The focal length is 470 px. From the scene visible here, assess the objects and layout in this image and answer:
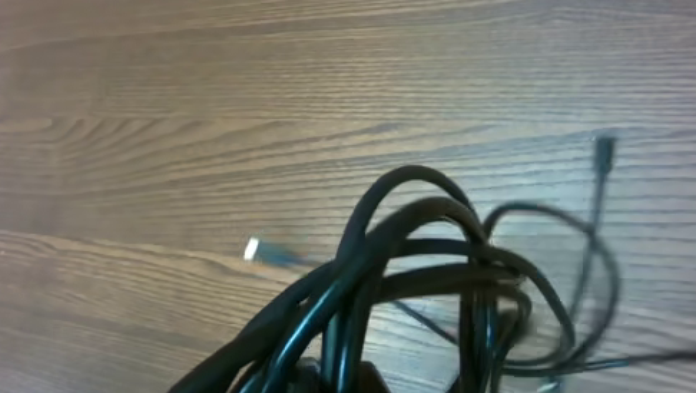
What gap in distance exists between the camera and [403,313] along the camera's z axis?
341 mm

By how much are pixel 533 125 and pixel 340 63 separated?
0.164 metres

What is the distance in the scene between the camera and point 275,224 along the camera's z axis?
1.270ft

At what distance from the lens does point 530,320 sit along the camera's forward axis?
0.313 meters

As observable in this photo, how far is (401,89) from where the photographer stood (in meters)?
0.373

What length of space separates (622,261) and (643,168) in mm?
64

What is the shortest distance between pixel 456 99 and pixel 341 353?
12.04 inches

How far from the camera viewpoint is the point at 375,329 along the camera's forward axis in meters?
0.346

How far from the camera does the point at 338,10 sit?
1.327 ft

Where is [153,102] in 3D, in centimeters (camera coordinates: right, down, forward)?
(-18.8, -9.0, 45.2)

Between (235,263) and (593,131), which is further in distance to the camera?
(235,263)

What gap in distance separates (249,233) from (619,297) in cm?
27.9

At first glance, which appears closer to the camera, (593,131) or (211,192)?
(593,131)

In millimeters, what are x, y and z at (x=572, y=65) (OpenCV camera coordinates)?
(162, -94, 336)

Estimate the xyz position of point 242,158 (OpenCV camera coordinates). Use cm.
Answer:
(-9.2, -3.3, 40.9)

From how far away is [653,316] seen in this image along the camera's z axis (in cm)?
29.2

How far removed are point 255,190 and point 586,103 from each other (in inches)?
10.40

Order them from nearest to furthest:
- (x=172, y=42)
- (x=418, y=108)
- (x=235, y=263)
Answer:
1. (x=418, y=108)
2. (x=235, y=263)
3. (x=172, y=42)

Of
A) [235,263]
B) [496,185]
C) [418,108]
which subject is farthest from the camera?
[235,263]

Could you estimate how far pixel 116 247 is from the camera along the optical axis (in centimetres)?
43.5

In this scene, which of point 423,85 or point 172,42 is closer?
point 423,85

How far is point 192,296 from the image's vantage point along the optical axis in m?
0.400

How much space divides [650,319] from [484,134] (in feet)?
0.540
